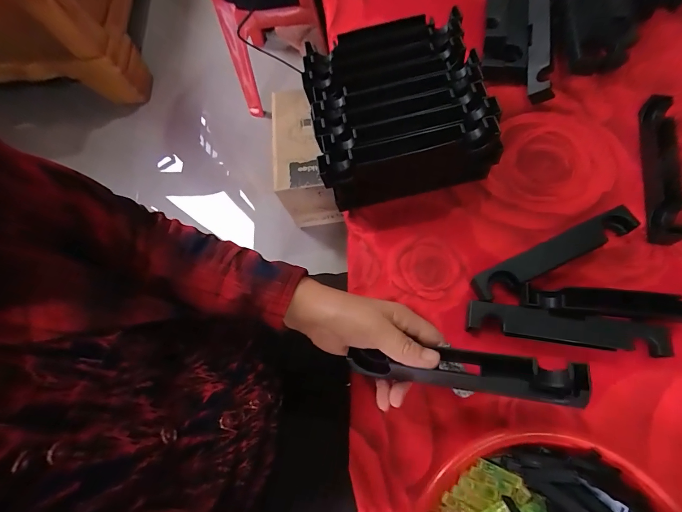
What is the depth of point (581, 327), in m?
0.34
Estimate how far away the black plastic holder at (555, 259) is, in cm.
38.3
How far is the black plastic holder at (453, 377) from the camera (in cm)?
28.7
